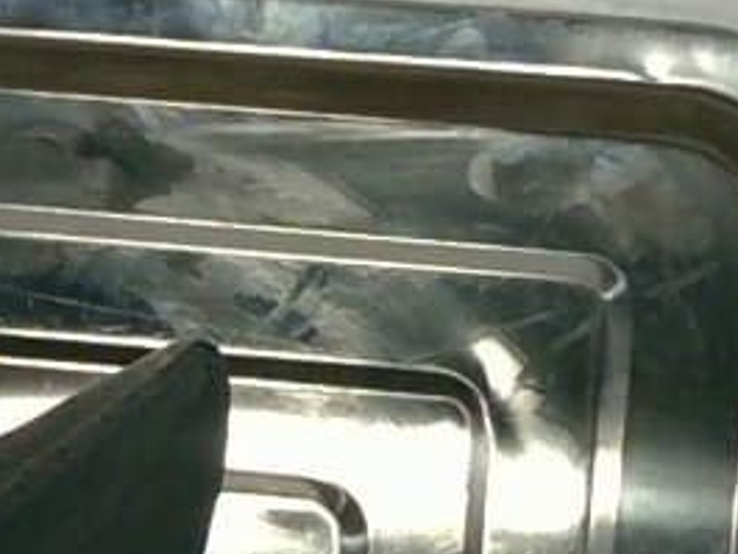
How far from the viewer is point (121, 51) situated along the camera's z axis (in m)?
0.214

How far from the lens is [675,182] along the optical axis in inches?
8.04

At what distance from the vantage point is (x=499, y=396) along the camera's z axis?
0.215 m

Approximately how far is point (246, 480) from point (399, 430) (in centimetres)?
2.9

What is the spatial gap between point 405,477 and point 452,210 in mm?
49

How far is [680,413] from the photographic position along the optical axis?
209 millimetres

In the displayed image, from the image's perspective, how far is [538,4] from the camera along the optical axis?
20.6cm

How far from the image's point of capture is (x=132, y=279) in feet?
0.739

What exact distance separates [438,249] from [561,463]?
4.4cm

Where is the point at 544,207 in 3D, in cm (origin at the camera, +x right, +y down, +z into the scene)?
(3.1, -1.2, 20.9)

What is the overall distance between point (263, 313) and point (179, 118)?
0.122 ft

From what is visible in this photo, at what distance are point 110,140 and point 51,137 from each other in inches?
0.41

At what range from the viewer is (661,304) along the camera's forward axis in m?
0.207

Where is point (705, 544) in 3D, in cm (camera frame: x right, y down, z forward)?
(6.0, 4.8, 21.1)

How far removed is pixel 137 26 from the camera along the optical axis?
208 mm

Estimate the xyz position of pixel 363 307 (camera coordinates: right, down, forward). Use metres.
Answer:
(0.000, 0.005, 0.218)

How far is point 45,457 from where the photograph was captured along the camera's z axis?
10.8 cm
